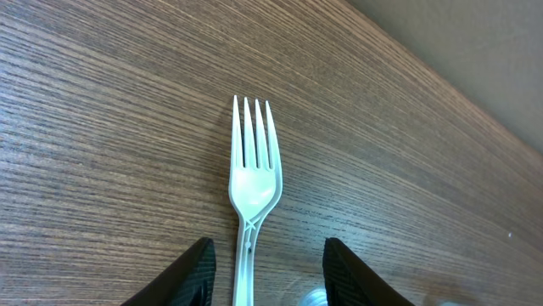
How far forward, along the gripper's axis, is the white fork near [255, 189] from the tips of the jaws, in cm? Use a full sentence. The forward distance from the fingertips along the gripper's axis to the white fork near [255, 189] is 4.0 centimetres.
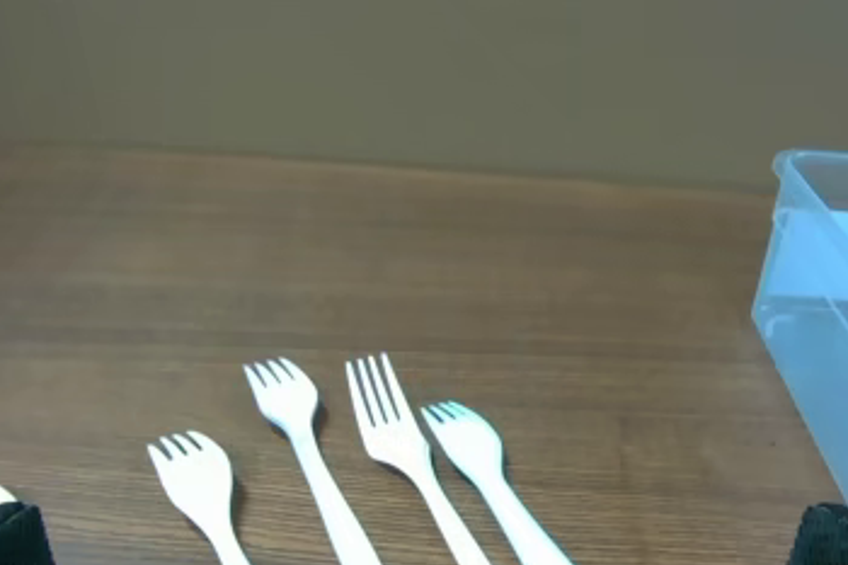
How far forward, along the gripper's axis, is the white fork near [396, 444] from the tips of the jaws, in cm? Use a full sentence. The forward distance from the fingertips along the gripper's axis to the white fork near [396, 444] is 20.6 centimetres.
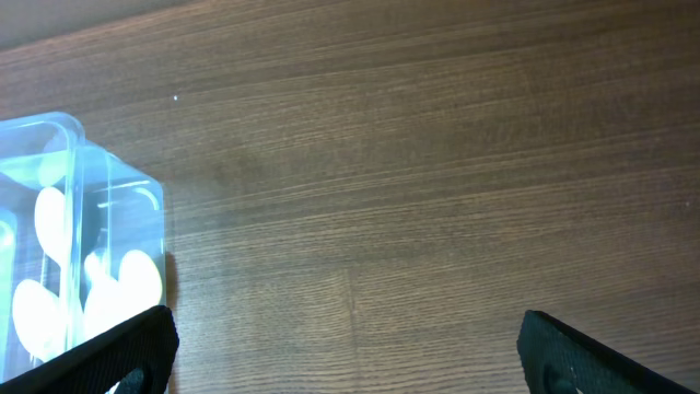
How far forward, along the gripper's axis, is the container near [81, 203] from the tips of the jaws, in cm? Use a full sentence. The forward distance from the fingertips along the gripper's axis to the container near [81, 203] is 11.1 centimetres.
